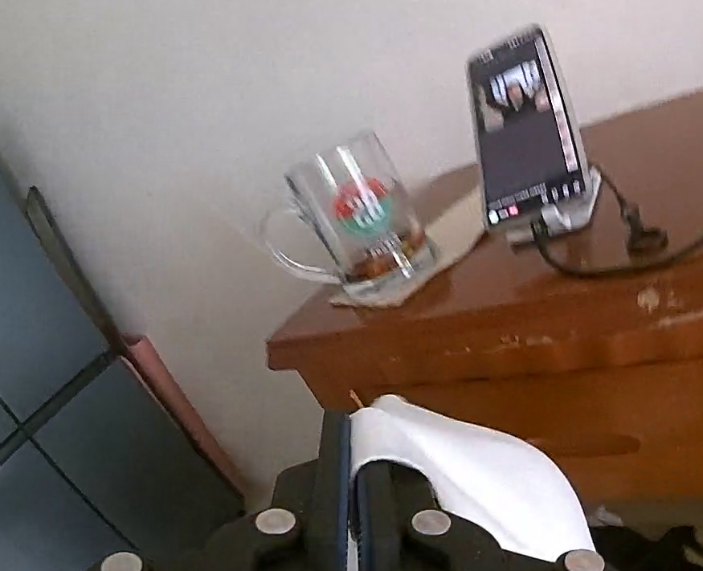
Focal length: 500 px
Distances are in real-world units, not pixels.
What is the Euclidean distance between pixel (661, 248) and pixel (125, 294)? 160.5 cm
Depth-wise, which is further back, pixel (650, 189) or pixel (199, 273)? pixel (199, 273)
Let me know whether pixel (72, 489) is farther from the camera than 220 cm. no
depth check: pixel (661, 248) vs pixel (125, 294), which is farther pixel (125, 294)
What distance separates pixel (650, 348) from the camera? 25.6 cm
